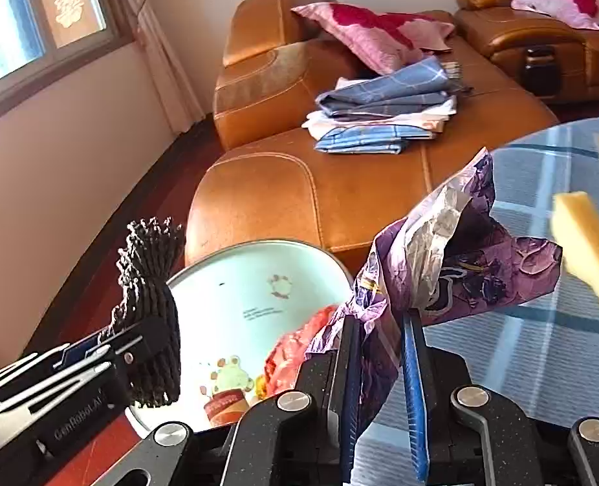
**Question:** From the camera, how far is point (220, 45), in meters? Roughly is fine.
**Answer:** 2.4

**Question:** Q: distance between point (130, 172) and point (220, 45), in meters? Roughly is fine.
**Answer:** 1.1

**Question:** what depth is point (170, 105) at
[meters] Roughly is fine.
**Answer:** 2.5

